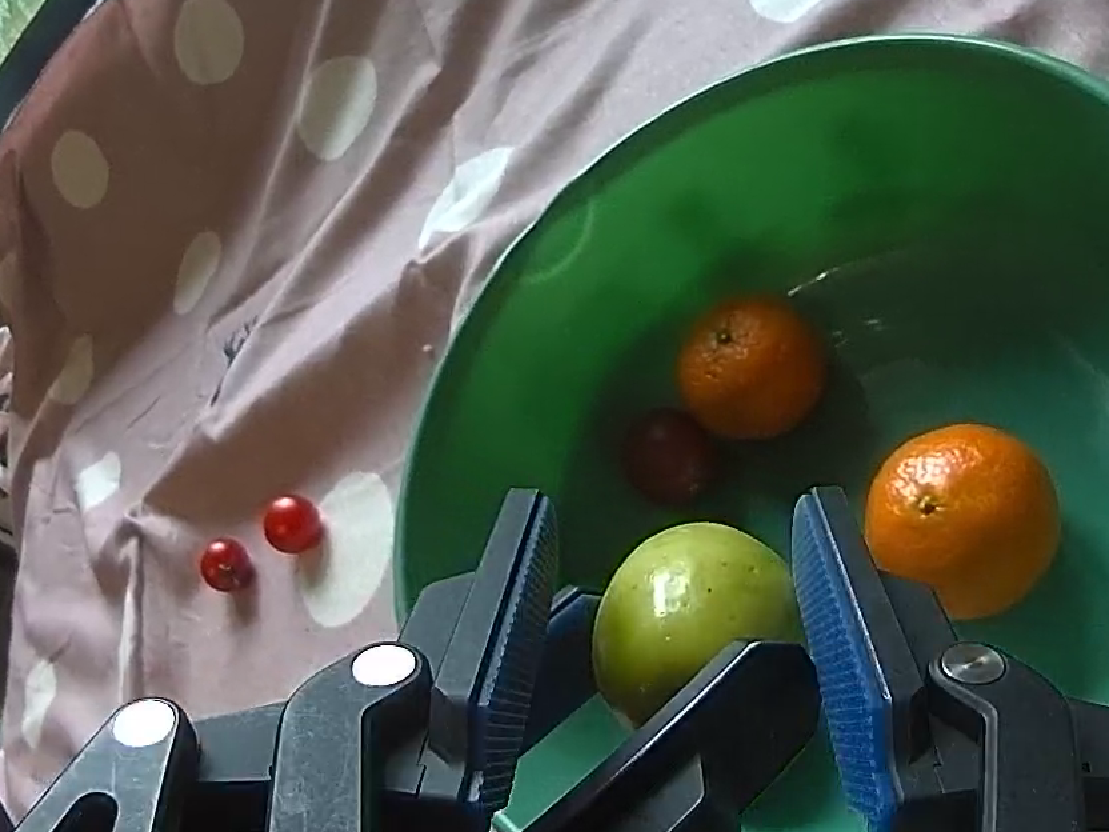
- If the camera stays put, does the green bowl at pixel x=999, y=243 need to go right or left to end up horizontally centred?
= left
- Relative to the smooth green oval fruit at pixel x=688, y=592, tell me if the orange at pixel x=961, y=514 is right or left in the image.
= right
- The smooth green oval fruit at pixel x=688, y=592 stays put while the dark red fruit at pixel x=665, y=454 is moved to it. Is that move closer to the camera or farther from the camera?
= closer
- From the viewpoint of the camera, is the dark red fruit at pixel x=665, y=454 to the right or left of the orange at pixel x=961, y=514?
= left
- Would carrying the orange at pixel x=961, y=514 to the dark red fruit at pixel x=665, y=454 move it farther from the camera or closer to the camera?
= farther
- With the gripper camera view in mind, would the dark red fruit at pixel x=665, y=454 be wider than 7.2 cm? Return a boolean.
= false
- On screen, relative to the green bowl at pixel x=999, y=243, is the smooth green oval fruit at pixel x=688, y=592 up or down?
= down
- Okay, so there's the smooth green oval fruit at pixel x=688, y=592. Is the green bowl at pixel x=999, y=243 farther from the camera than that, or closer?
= farther
